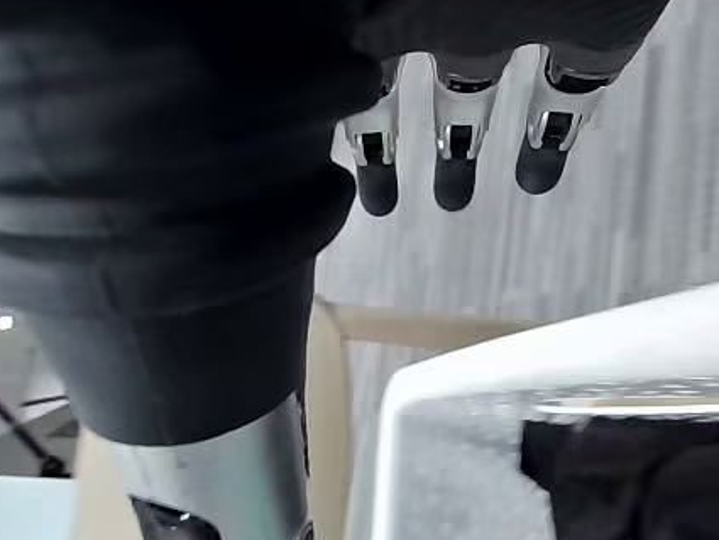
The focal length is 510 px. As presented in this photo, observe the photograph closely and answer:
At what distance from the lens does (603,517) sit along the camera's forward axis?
23.6 centimetres

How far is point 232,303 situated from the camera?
0.180ft

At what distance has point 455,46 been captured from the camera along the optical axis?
0.075 meters

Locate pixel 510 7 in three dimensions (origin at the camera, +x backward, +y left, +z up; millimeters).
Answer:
(-67, -20, 34)

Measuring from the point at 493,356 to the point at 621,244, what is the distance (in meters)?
0.743

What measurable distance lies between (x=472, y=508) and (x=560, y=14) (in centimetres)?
27.9

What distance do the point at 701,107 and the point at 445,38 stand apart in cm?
83.7

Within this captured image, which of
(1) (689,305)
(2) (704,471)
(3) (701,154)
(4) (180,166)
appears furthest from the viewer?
(3) (701,154)

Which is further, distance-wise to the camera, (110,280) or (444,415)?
(444,415)

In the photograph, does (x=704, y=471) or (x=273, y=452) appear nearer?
(x=273, y=452)

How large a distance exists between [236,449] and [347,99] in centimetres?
4.2

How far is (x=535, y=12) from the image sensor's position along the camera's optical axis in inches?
2.74

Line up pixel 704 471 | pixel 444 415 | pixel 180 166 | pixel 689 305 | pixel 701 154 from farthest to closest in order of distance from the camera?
pixel 701 154 → pixel 444 415 → pixel 704 471 → pixel 689 305 → pixel 180 166

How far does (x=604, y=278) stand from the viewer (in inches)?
34.07

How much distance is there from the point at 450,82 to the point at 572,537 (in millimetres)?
231

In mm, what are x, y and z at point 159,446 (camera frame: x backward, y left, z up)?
(-58, 23, -20)

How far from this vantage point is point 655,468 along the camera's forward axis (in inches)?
8.87

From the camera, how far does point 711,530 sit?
0.654 ft

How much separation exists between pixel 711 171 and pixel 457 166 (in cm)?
69.1

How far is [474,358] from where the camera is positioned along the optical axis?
0.734 feet

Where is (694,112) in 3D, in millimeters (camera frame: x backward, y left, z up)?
(-735, -490, 230)

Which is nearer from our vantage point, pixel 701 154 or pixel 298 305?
pixel 298 305

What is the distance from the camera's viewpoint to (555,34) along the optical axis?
0.250ft
